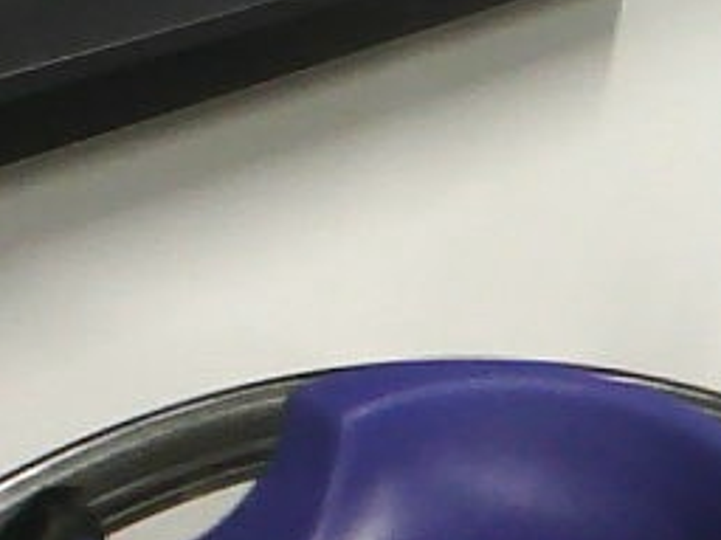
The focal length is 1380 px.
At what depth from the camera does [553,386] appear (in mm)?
105

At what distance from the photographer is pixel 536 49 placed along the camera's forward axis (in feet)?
1.640

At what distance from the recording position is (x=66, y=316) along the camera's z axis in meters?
0.410

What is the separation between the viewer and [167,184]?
0.421m

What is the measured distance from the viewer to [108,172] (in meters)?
0.408

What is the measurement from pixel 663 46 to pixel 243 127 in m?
0.194

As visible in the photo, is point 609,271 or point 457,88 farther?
point 609,271

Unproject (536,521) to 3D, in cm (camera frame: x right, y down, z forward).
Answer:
(1.3, 1.8, 9.9)

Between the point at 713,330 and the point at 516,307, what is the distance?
12.2 cm

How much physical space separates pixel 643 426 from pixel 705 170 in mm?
488

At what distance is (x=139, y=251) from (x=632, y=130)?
0.216 metres

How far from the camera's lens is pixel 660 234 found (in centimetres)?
56.3

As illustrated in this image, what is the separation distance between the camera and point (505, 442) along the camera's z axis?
0.337 ft

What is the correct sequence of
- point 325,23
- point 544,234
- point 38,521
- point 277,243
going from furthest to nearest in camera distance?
point 544,234
point 277,243
point 325,23
point 38,521

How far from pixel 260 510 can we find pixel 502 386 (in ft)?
0.066

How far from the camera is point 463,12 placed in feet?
1.324

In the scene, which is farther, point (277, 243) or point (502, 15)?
point (502, 15)

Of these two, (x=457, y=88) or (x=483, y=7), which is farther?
(x=457, y=88)

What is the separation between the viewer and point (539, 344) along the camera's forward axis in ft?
1.750

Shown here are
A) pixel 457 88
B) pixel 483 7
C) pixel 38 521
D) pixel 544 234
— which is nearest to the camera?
pixel 38 521

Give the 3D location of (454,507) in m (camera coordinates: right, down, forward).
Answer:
(0.007, 0.017, 0.100)

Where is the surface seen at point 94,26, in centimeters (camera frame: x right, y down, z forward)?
(-6.5, -6.0, 34.2)

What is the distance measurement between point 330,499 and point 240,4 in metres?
0.280
